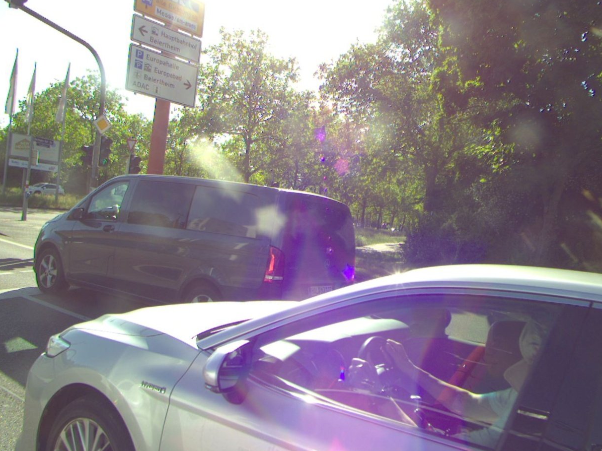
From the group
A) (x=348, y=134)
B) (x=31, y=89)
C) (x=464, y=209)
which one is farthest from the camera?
(x=31, y=89)

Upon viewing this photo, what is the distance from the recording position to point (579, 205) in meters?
16.3

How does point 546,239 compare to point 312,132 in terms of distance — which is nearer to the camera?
point 546,239

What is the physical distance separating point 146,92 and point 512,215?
12.8 metres

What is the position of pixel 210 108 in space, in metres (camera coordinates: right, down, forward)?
(-6.63, -8.31, 36.53)

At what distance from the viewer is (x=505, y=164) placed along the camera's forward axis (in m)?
13.7

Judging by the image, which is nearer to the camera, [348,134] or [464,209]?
[464,209]

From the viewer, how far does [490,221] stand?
16.4 meters

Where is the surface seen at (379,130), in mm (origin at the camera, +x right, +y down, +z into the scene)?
(5532, -6370, 33991)

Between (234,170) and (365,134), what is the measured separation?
37.5 ft

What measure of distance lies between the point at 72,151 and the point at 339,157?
2246 centimetres

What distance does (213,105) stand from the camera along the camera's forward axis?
34.7 m

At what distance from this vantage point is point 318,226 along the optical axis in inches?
212

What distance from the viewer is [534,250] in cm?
1378

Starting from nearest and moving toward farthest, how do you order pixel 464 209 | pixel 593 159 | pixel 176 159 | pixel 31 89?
pixel 593 159 < pixel 464 209 < pixel 31 89 < pixel 176 159

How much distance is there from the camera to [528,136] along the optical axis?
38.3ft

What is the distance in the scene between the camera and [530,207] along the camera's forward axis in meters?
15.7

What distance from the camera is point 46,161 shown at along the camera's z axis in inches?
1408

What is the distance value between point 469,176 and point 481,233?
1.81 meters

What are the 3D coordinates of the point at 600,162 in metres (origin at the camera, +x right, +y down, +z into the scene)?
(7.22, -1.46, 11.45)

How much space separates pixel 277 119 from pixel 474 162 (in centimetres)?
1938

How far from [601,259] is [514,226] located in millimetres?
3626

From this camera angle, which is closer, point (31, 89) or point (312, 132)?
point (312, 132)
